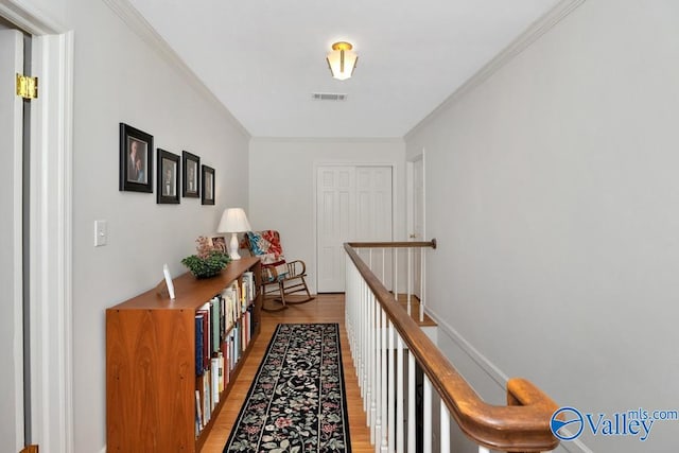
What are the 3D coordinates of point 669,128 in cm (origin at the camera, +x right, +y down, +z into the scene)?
(127, -37, 137)

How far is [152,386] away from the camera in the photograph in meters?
1.74

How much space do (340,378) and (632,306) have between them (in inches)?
73.3

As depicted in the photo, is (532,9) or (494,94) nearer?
(532,9)

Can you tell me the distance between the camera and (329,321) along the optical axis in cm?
404

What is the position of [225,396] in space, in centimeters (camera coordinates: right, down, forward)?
(-75, 112, 236)

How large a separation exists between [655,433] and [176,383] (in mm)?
2094

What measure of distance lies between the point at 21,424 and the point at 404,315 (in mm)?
1607

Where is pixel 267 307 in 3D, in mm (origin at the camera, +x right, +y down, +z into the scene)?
(-954, 1074, 4762)

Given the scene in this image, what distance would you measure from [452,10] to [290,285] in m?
4.22

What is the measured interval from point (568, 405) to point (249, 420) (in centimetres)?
181

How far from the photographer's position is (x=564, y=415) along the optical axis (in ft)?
2.10

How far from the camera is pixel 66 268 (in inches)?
59.6

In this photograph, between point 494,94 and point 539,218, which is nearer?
point 539,218

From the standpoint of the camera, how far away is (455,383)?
792mm

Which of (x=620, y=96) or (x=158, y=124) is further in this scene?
(x=158, y=124)

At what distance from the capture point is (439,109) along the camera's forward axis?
12.7 feet

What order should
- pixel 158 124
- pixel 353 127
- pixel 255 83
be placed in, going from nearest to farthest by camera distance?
1. pixel 158 124
2. pixel 255 83
3. pixel 353 127

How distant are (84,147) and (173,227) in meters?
1.06

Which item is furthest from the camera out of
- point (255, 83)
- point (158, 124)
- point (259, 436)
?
point (255, 83)

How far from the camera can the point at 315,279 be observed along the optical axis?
5.42 m

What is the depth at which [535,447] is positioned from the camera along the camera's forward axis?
0.61 m

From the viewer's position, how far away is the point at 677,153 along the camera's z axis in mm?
1339
